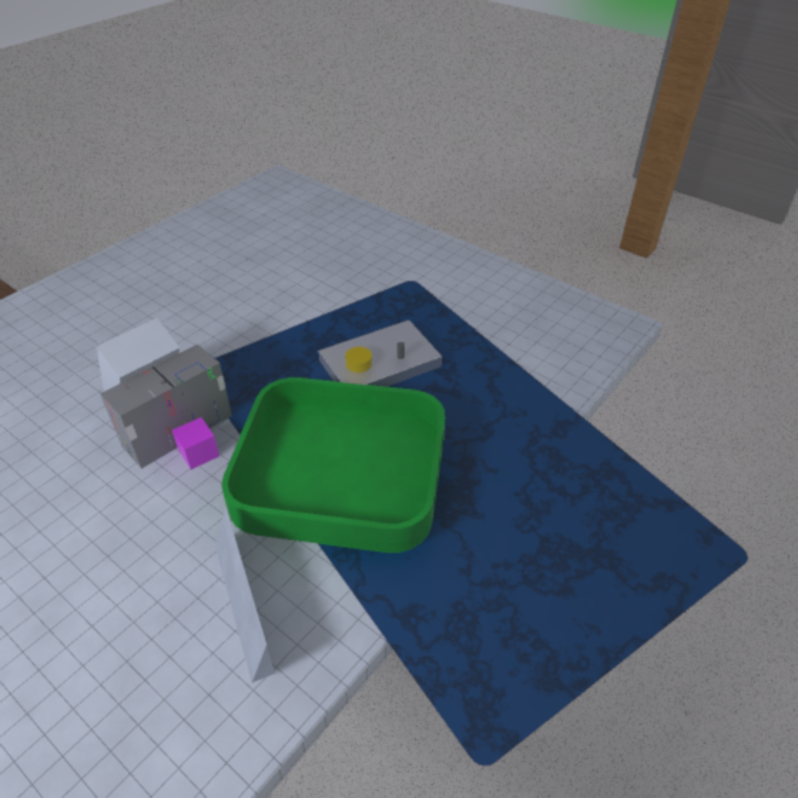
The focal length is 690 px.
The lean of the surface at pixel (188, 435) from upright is 90°.
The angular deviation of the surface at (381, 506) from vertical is 90°.
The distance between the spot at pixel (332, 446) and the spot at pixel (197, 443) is 0.149 m.
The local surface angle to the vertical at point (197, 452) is 1°.
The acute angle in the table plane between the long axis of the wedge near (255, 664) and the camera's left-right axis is 67°.
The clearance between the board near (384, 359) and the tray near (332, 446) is 0.011 m.
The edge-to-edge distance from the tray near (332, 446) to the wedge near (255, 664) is 0.011 m.
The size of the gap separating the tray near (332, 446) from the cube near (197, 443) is 0.031 m.
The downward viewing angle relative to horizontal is 44°.
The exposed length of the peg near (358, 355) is 0.015 m.
